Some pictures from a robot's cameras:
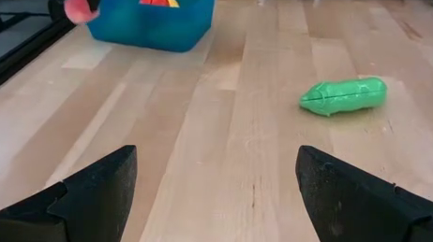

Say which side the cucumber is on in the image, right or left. right
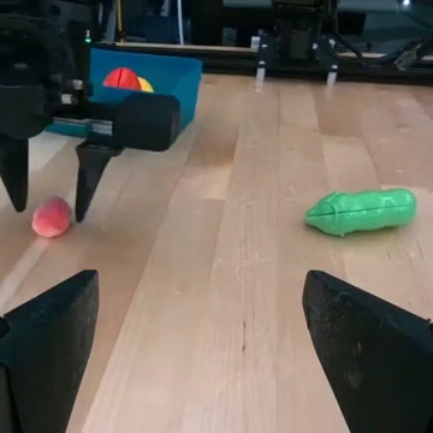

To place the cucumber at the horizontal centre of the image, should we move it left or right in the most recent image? left
